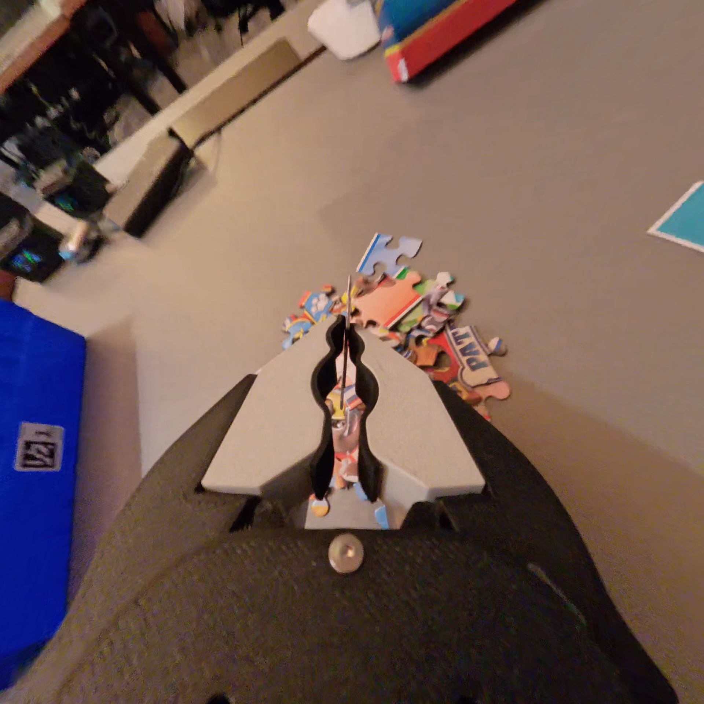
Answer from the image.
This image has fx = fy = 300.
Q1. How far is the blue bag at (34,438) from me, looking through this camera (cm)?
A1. 24.2 centimetres

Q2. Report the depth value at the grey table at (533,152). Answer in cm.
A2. 20.5 centimetres

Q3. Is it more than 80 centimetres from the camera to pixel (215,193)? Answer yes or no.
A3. No

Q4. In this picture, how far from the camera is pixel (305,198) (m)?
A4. 0.277 metres

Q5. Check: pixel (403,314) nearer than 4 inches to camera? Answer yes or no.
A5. No

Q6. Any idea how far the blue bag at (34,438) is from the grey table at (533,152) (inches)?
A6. 17.3 inches

